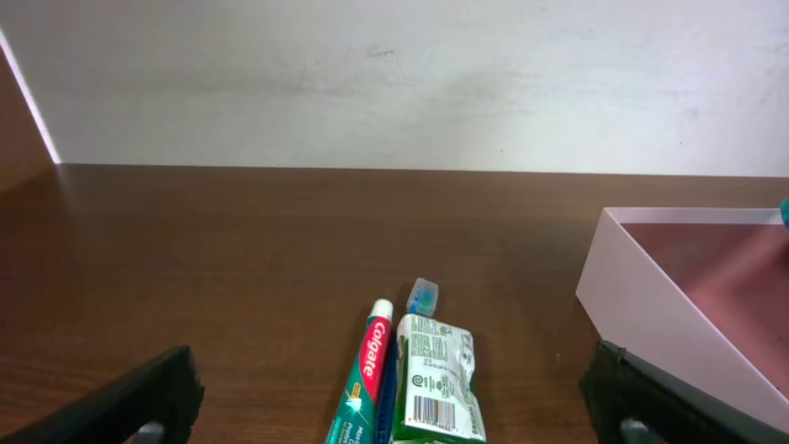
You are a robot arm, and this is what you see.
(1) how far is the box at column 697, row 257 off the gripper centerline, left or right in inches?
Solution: right: 10.7 in
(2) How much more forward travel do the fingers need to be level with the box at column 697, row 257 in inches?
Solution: 9.3 in
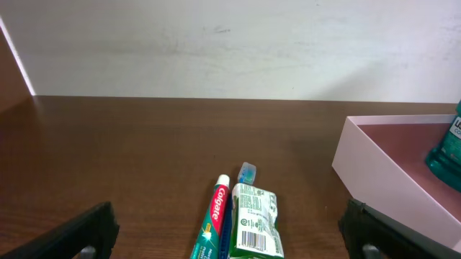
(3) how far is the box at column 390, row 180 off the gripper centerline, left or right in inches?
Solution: right: 6.8 in
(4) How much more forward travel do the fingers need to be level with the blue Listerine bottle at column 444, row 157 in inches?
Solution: 8.9 in
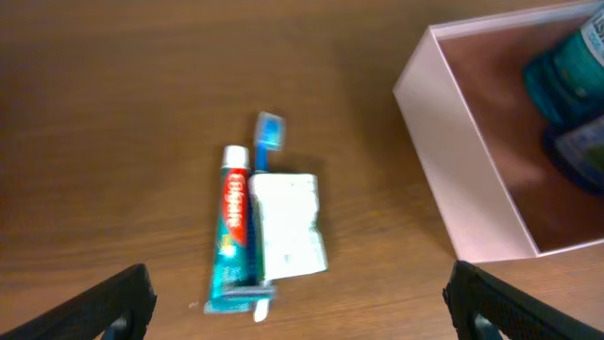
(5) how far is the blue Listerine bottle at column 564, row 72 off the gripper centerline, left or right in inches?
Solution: right: 10.2 in
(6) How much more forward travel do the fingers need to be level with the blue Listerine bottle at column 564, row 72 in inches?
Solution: 9.5 in
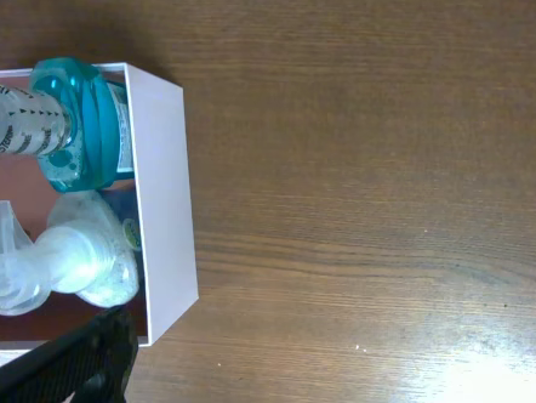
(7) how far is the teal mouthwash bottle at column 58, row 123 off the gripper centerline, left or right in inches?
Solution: left: 5.4 in
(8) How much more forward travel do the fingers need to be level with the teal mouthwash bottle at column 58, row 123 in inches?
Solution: 4.8 in
